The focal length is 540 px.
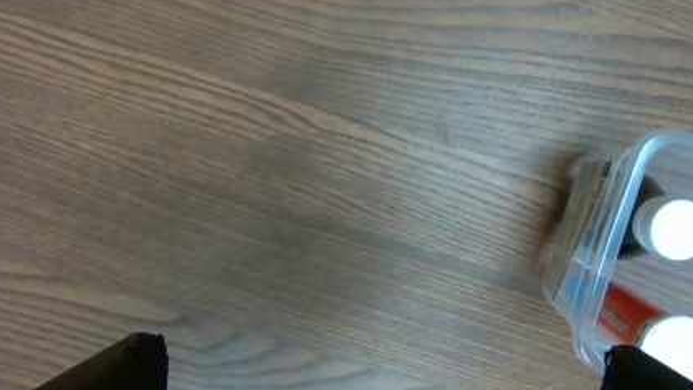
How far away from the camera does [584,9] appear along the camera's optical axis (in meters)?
0.35

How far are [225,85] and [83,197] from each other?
0.12m

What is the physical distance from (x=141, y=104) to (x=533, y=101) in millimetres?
266

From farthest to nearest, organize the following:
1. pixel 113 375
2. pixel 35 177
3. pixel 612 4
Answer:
pixel 35 177 → pixel 612 4 → pixel 113 375

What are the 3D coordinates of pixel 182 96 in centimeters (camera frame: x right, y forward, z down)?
(-10.9, 36.7, -6.6)

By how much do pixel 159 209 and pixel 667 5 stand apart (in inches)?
14.79

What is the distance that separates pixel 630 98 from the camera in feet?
1.17

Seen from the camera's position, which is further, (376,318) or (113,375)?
(376,318)

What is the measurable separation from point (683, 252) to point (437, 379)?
0.19 metres

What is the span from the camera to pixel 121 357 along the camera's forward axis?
84 mm

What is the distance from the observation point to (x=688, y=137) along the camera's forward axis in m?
0.28

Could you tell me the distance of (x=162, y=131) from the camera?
36.9cm

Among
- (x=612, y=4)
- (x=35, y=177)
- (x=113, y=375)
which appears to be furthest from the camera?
(x=35, y=177)

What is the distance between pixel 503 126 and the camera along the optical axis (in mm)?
361

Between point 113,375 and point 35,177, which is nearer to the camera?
point 113,375

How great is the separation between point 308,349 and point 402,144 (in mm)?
155

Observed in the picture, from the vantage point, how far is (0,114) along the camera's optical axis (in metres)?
0.37

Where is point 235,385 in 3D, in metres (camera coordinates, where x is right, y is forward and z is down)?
(-0.076, 0.381, 0.132)

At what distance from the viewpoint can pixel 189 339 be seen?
1.245ft

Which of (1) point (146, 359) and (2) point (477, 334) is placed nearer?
(1) point (146, 359)

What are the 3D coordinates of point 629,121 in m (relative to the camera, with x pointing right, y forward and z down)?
(0.196, 0.358, -0.051)

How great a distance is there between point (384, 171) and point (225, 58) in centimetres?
13.1

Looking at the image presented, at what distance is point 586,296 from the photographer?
0.27 metres
